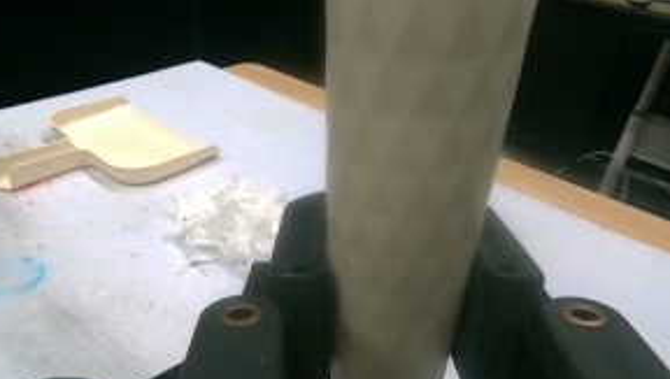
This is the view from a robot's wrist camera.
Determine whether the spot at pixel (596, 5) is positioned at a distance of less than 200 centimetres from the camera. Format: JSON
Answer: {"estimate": true}
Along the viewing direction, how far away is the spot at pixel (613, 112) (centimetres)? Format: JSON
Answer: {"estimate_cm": 163.6}
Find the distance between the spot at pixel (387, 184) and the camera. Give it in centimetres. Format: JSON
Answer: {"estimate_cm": 6.6}
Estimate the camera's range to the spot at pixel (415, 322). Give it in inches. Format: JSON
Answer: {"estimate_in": 3.1}
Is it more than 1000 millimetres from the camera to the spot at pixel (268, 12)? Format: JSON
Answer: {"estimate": true}
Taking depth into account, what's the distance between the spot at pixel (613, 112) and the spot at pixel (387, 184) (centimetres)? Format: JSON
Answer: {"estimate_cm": 182.4}
